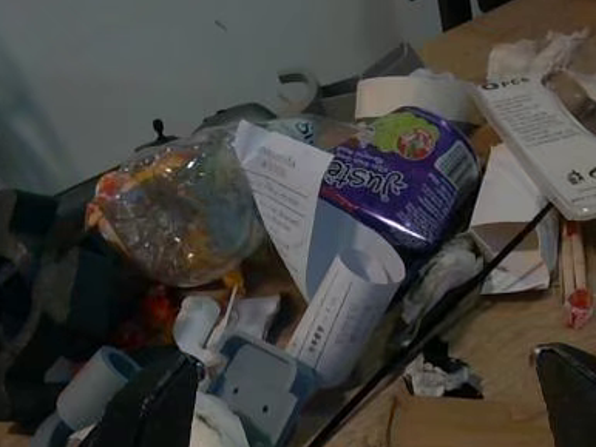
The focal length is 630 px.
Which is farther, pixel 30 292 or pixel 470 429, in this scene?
pixel 30 292

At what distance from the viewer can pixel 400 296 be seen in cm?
26.3

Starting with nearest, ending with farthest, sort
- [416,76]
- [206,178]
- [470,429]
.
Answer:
[470,429], [206,178], [416,76]

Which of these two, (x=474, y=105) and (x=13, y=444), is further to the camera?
(x=474, y=105)

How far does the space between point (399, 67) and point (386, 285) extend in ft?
0.830

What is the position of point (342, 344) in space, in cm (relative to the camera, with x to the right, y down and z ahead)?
(1.7, 4.6, 23.8)

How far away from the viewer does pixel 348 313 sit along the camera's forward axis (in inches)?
9.18

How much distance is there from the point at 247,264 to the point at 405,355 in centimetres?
11.9

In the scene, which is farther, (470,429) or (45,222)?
(45,222)

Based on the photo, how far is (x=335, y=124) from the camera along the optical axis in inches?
12.81

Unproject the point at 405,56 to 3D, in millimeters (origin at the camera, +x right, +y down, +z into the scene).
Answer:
(75, -117, 452)

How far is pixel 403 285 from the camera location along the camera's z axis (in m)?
0.270

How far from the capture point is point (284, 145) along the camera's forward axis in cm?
26.4

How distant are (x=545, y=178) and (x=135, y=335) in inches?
8.13

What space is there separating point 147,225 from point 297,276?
7.2 cm

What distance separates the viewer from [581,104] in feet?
1.072

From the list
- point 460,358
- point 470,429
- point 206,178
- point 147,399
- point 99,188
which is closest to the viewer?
point 147,399

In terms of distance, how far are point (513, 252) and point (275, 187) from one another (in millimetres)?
105

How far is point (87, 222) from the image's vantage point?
36.1 centimetres

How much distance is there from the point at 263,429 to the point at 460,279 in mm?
103

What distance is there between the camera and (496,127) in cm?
32.3

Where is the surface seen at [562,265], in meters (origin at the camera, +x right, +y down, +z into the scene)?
(0.112, 0.018, 0.264)

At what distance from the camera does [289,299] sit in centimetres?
30.9
